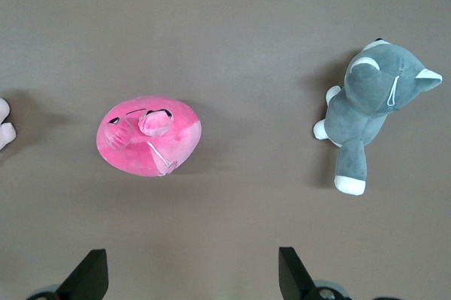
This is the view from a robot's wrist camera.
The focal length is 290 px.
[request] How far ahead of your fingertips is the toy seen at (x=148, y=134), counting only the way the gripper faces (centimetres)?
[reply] 27.3
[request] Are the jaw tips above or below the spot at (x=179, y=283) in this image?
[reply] above
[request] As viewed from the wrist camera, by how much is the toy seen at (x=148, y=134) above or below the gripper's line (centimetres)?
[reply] 4.7 up
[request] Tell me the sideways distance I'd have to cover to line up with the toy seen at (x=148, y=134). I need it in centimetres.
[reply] 8.2 to the left
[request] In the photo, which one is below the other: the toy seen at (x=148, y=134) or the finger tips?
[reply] the finger tips
